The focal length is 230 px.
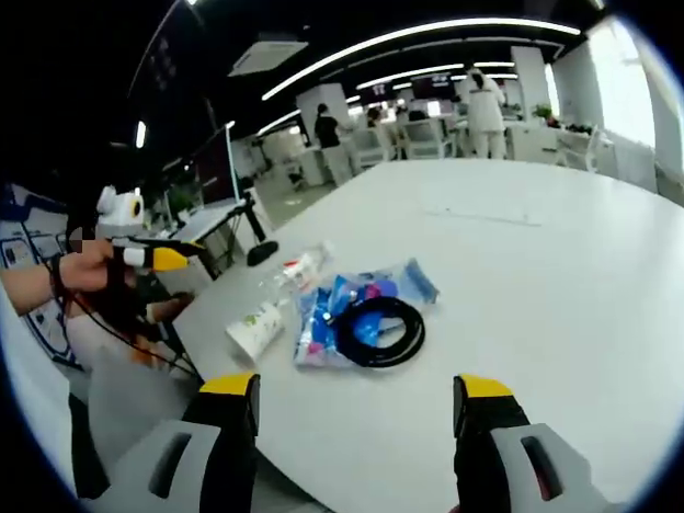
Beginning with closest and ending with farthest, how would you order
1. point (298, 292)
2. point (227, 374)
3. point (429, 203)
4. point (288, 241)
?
point (227, 374), point (298, 292), point (429, 203), point (288, 241)

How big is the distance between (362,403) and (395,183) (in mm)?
749

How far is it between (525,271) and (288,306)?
16.05 inches

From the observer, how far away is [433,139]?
234.1cm

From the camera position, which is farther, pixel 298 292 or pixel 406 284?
pixel 298 292

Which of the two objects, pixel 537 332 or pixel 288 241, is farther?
pixel 288 241

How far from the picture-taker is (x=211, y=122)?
24.39 inches

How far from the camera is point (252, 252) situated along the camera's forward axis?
59.0cm

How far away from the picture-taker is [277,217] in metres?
3.290

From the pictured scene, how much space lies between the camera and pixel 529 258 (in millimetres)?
301

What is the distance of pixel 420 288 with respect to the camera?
1.038 feet

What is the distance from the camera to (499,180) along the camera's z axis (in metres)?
0.601

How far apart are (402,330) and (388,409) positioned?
0.106m

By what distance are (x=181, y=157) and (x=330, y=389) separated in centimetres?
509.1

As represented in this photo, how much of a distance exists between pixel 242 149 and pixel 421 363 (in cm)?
519.3

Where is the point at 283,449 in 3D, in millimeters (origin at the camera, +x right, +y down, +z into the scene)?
(-68, 213, 185)

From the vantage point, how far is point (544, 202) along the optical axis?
424mm

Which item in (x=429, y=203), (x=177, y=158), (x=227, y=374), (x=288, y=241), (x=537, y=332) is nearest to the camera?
(x=537, y=332)

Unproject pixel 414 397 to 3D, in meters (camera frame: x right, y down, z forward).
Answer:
(0.076, 0.148, 0.204)

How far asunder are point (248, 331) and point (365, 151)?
9.973 ft

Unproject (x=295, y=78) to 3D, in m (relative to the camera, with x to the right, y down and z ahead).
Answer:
(-0.908, -3.375, 3.380)

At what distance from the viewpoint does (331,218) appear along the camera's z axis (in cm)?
68.3

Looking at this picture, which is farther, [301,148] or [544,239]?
[301,148]
